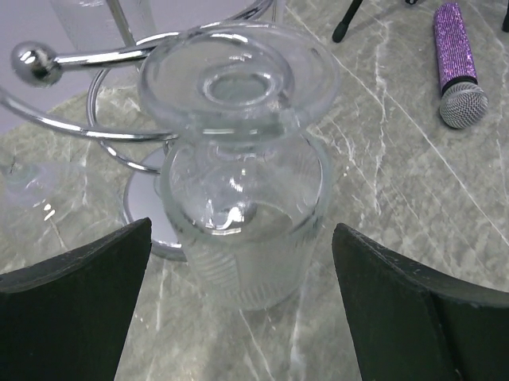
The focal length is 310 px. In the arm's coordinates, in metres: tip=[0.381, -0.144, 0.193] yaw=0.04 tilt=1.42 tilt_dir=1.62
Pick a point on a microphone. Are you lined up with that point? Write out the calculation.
Microphone: pixel (464, 106)
Spot straight below the gripper: (253, 305)
Offset right in the picture ~ 0.251 m
Offset up in the picture ~ 0.221 m
Picture right, in the arm's axes = (cos(yaw), sin(yaw)) = (cos(0.04), sin(0.04)) = (0.999, 0.040)
Picture up, in the arm's axes = (-sin(yaw), cos(yaw)) = (-0.040, 0.999)
Move = offset right * picture right + offset up * picture up = 0.251 * (0.999, 0.040) + 0.221 * (-0.040, 0.999) = (0.242, 0.231) m
New position = tip + move = (0.381, -0.144) + (0.242, 0.231) = (0.623, 0.087) m
Distance to move = sqrt(0.242**2 + 0.231**2) = 0.335 m
Lined up (within 0.02 m)? 0.335 >= 0.02, so no
